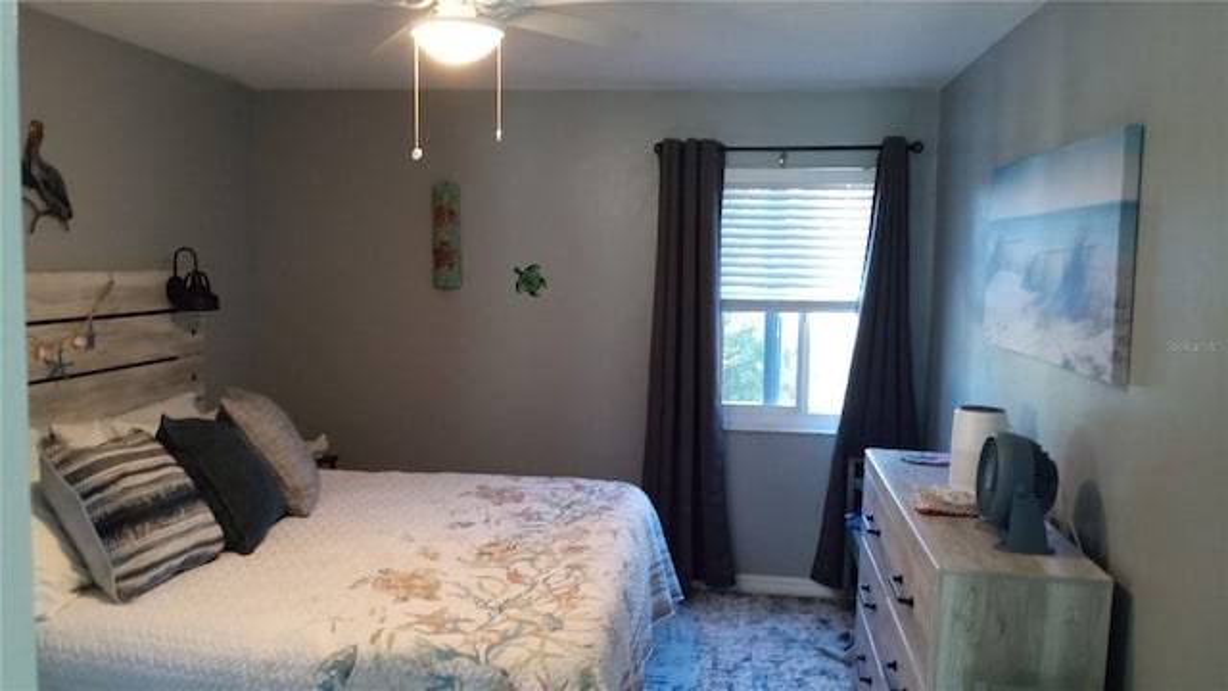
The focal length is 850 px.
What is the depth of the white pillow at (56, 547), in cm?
218.9
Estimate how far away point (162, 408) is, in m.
2.998
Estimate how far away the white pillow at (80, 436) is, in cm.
244.1
